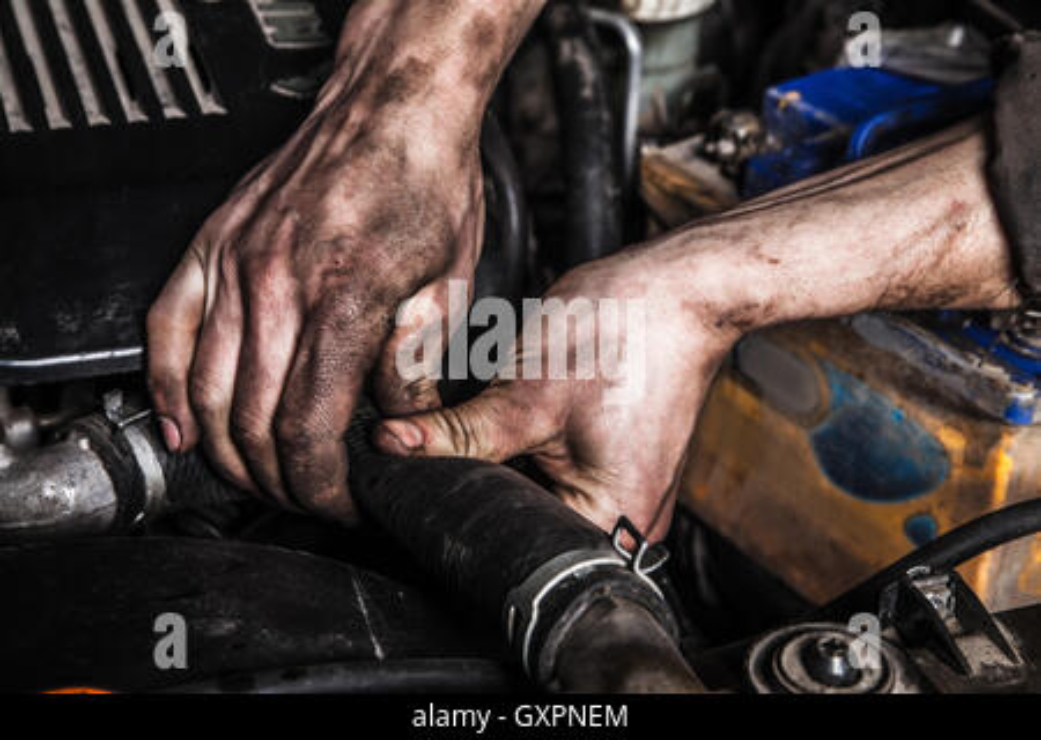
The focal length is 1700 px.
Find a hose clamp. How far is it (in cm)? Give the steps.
Pixel: (574, 586)
Edge pixels: (507, 632), (662, 546)
Size in pixels = sqrt((662 - 507)^2 + (632 - 546)^2) = 177 px
Actual size: about 5.5 cm
Depth = focal length * actual size / size in pixels = 1700 * 5.5 / 177 = 52.8 cm
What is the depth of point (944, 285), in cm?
73.4
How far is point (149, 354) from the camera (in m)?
0.67
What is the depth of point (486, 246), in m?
0.74
